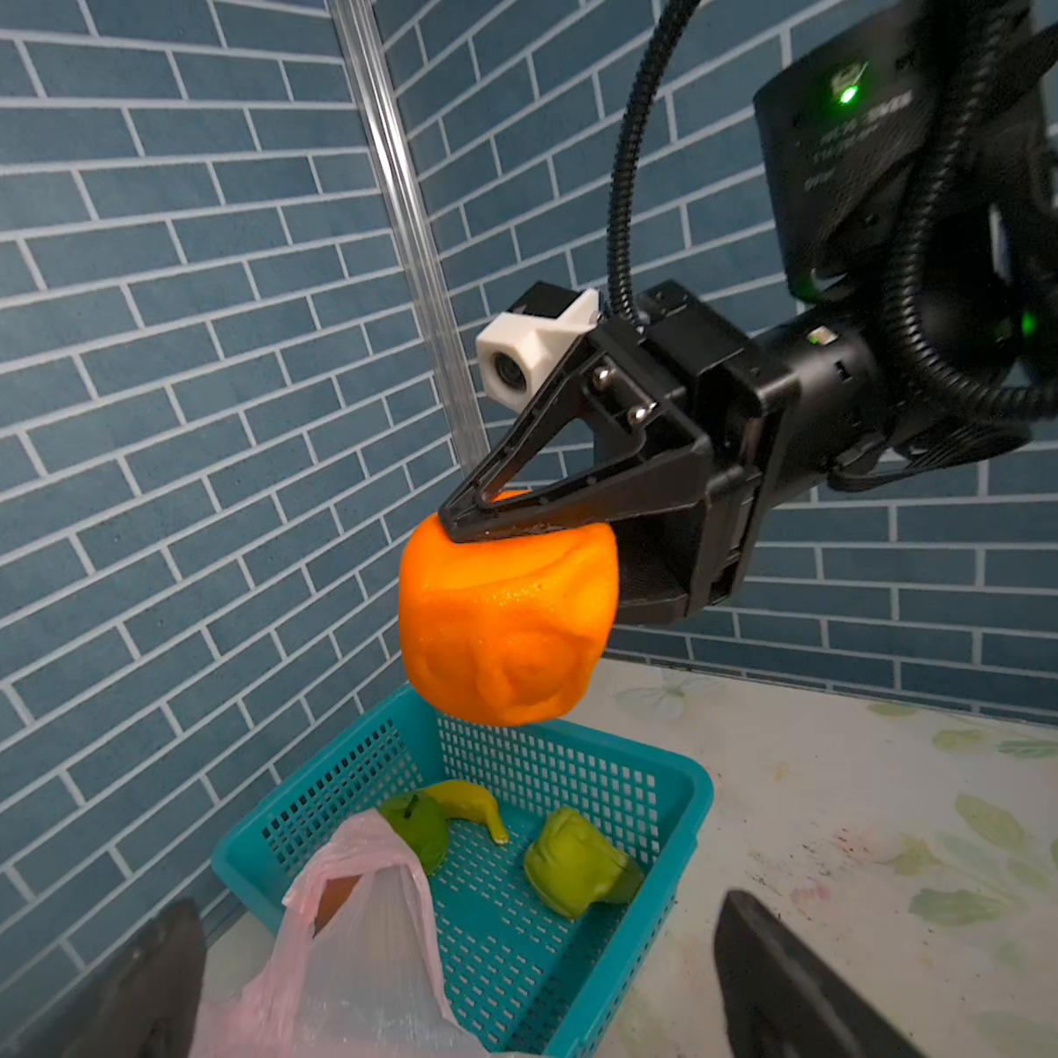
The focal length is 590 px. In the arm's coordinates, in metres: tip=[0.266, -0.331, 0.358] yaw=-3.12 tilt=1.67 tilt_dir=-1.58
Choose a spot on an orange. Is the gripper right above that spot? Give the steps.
Orange: pixel (502, 631)
Going straight down, the gripper lands: below the image
Gap right in the image ≈ 0.016 m
Gap up in the image ≈ 0.087 m
Image right, in the arm's axes = (cos(yaw), sin(yaw)) = (cos(-3.12), sin(-3.12)) = (-1.000, -0.022)
Image up, in the arm's axes = (-sin(yaw), cos(yaw)) = (0.022, -1.000)
Move = gap right × image right + gap up × image up = 0.016 × (-1.000, -0.022) + 0.087 × (0.022, -1.000) = (-0.014, -0.087) m
Goal = tip + move = (0.266, -0.331) + (-0.014, -0.087) = (0.252, -0.418) m
Distance to move = √((-0.014)² + (-0.087)²) = 0.088 m
Lined up (within 0.02 m)? 0.088 ≥ 0.02, so no
